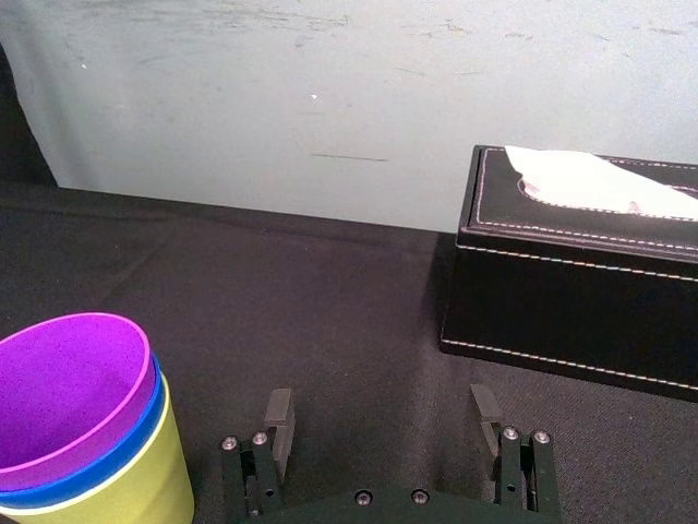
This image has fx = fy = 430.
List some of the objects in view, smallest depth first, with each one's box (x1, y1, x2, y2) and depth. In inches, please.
1. blue cup: [0, 355, 166, 509], 5.0 in
2. yellow cup: [0, 377, 194, 524], 6.1 in
3. purple cup: [0, 313, 155, 491], 6.9 in
4. black leather tissue box: [442, 146, 698, 402], 9.0 in
5. white tissue: [505, 146, 698, 219], 9.9 in

